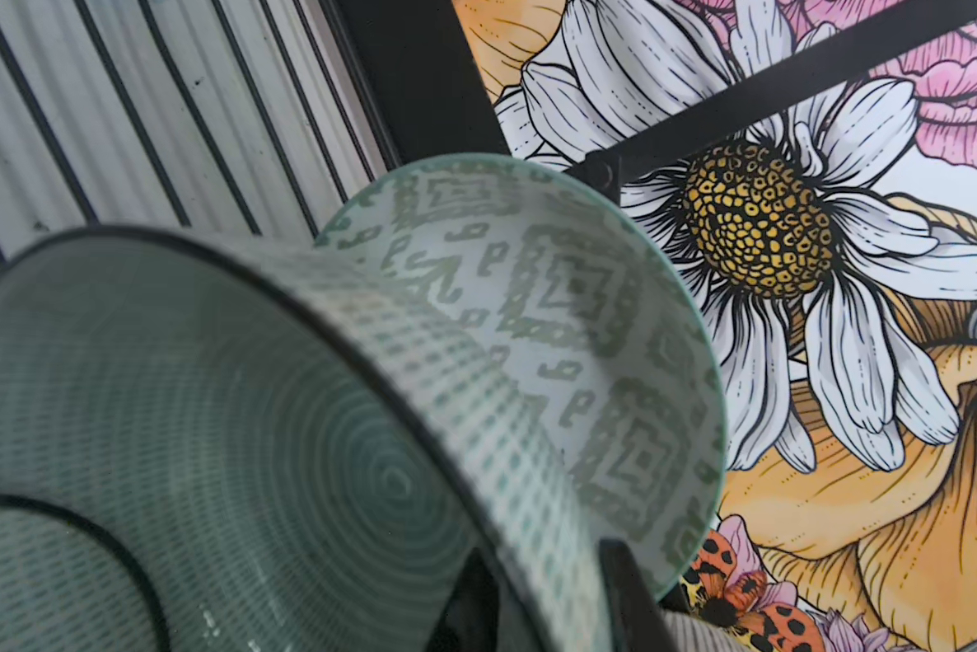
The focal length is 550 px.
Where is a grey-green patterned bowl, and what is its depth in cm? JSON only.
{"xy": [500, 239], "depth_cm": 17.0}
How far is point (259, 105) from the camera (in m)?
0.18
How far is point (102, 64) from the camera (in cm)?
14.7
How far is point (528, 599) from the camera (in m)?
0.06
